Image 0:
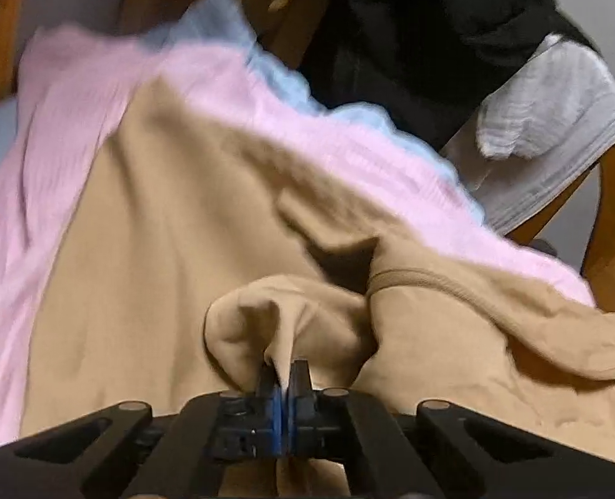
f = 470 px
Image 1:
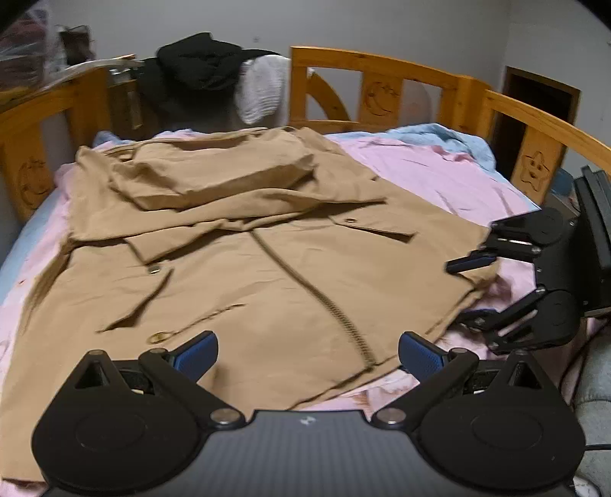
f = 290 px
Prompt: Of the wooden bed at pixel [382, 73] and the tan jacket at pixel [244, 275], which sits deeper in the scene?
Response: The wooden bed.

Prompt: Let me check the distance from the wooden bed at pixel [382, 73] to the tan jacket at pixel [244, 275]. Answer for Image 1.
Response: 0.66 metres.

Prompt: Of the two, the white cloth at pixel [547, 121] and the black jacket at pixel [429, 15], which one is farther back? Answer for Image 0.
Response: The white cloth.

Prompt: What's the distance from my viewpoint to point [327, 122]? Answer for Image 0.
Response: 0.35 metres.

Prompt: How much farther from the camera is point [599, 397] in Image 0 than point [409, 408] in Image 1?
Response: 0.16 metres.

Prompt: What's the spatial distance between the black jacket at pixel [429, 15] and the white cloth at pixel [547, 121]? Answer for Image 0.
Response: 0.32 metres.

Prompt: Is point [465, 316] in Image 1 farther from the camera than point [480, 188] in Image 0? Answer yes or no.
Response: No.

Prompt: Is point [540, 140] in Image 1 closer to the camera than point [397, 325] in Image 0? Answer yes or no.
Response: No.

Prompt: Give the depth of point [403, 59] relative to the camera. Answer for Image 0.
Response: 0.62 metres.

